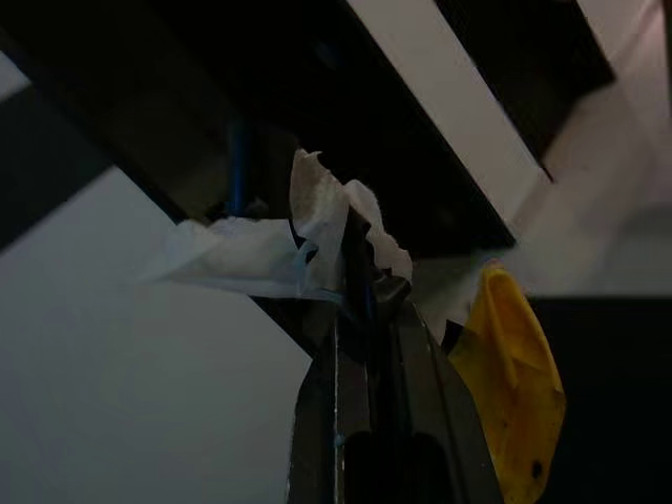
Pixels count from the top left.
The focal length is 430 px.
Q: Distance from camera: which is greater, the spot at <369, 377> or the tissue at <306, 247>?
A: The tissue at <306, 247>.
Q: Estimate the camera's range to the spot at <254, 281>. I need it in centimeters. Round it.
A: Around 11 centimeters.
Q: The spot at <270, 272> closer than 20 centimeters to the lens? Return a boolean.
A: True
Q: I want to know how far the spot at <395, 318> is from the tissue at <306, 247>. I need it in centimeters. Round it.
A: Around 3 centimeters.
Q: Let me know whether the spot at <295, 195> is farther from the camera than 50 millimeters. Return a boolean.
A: True
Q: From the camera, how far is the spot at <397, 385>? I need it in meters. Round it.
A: Around 0.07 meters.
